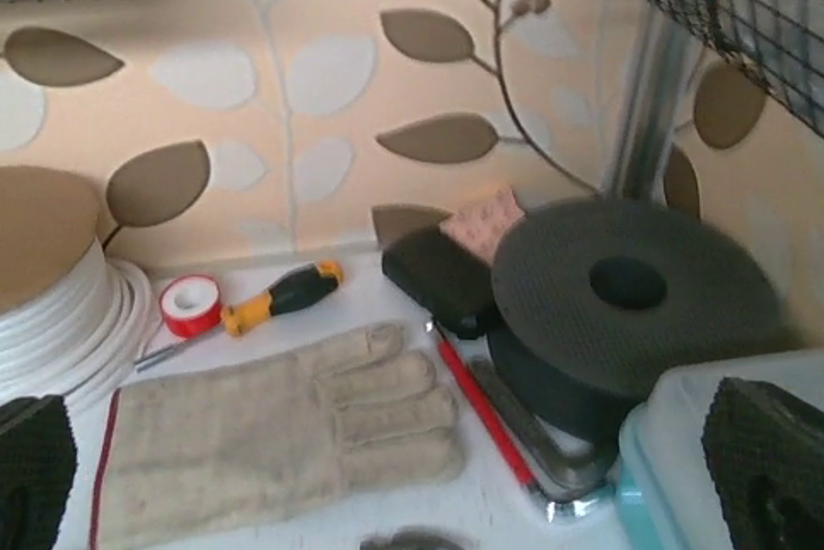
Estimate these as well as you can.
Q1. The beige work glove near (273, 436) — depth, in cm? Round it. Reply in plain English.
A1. The camera is separated from the beige work glove near (273, 436) by 45 cm.

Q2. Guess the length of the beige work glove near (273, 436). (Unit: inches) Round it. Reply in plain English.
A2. Tip to tip, the beige work glove near (273, 436) measures about 10 in.

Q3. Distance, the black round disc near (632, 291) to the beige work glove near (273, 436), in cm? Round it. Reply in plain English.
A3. Measured in 3D, the distance from the black round disc near (632, 291) to the beige work glove near (273, 436) is 28 cm.

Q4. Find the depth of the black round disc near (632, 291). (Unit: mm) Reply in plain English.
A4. The distance from the camera to the black round disc near (632, 291) is 495 mm.

